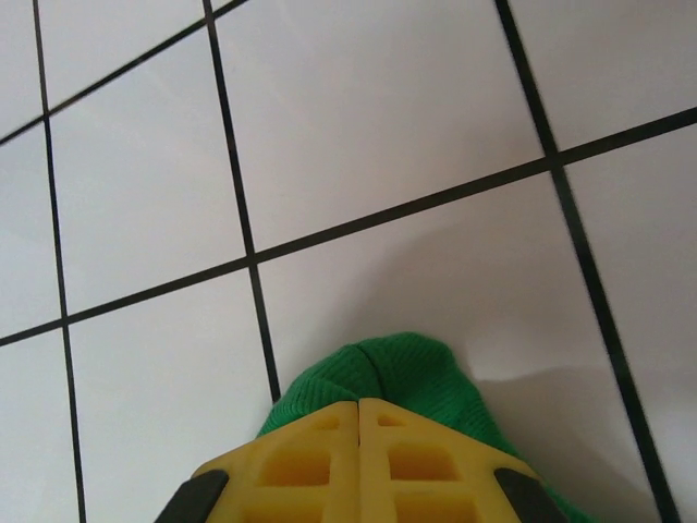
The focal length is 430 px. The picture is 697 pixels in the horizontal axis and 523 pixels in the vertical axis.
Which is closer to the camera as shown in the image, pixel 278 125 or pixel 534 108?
pixel 534 108

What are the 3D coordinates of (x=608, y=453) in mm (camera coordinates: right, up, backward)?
(64, -46, -105)

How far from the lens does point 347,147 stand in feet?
0.462

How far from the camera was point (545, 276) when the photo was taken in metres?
0.115

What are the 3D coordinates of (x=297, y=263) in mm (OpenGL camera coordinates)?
(-17, 1, -144)

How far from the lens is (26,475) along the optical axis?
0.612 feet

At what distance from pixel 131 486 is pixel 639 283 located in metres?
0.184

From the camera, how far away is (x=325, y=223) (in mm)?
142

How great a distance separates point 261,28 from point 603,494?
181mm

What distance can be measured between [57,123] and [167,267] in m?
0.101

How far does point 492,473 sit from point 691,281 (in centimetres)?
7.8

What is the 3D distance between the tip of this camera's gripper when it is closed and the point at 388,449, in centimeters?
2.5

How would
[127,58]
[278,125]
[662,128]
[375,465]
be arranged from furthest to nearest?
[127,58]
[278,125]
[662,128]
[375,465]

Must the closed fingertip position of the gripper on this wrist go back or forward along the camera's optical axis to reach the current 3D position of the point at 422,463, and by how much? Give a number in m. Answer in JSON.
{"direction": "back", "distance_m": 0.022}

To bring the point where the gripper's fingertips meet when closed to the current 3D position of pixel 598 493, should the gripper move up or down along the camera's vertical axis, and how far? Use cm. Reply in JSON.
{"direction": "down", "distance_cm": 2.2}

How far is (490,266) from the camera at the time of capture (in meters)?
0.120

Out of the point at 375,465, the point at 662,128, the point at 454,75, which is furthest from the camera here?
the point at 454,75

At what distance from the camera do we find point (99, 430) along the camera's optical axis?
0.172 m

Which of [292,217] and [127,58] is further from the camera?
[127,58]

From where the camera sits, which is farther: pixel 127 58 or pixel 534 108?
pixel 127 58

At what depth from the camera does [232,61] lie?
0.163 m

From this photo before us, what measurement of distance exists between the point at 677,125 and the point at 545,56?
38mm

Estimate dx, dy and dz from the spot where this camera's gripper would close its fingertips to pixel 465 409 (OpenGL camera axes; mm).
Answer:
(30, -4, -22)

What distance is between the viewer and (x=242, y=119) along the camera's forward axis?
0.520ft

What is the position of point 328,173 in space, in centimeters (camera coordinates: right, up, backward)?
(-0.7, 3.1, -14.3)

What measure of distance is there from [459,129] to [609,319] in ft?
0.218

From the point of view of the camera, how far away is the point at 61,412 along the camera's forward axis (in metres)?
0.182
